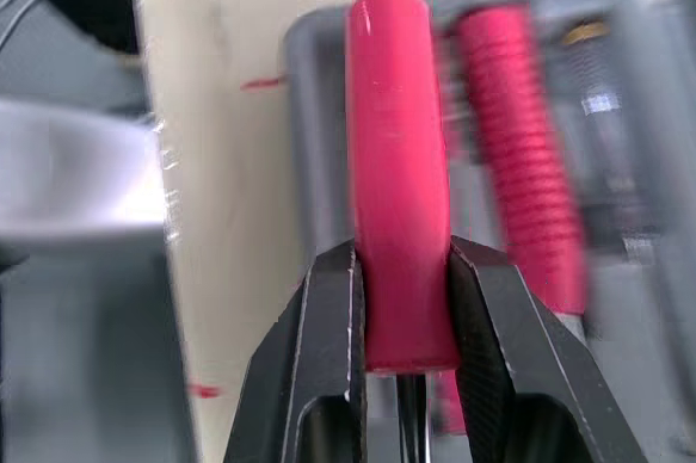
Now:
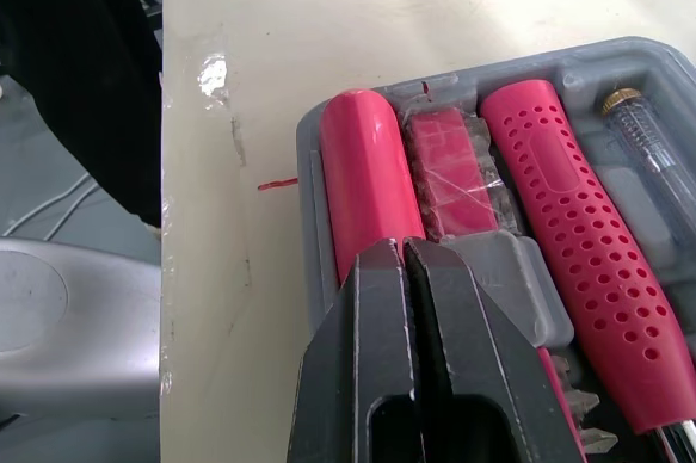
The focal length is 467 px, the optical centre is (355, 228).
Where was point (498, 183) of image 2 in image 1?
[465, 112]
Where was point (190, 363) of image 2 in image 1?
[196, 247]
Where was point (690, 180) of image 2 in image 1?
[620, 124]
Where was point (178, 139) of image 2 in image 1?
[159, 22]
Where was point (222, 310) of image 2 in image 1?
[220, 204]
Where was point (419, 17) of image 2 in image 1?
out of view
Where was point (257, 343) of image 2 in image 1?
[252, 233]
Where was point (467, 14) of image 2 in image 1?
out of view
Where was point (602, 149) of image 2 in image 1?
[557, 83]
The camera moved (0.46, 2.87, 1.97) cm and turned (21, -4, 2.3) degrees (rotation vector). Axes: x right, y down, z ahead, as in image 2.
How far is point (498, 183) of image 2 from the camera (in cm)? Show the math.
In image 1: (465, 112)
Lens distortion: small
Without the rotation = (465, 112) rotated by (-21, 4, -2.3) degrees = (496, 280)
Disparity in y = 280 - 183 = 97 px
Pixels from centre = 280 - 228 = 52 px
Depth = (focal length * move down - pixels from centre * move ahead) / disparity = (467 * 2.87 - 52 * 1.97) / 97 = (1340.29 - 102.44) / 97 = 1237.85 / 97 = 12.8 cm
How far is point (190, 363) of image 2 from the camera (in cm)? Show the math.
In image 1: (196, 247)
Lens distortion: small
Without the rotation = (196, 247) rotated by (-21, 4, -2.3) degrees = (224, 433)
Disparity in y = 433 - 363 = 70 px
Pixels from centre = 433 - 228 = 205 px
Depth = (focal length * move down - pixels from centre * move ahead) / disparity = (467 * 2.87 - 205 * 1.97) / 70 = (1340.29 - 403.85) / 70 = 936.44 / 70 = 13.4 cm
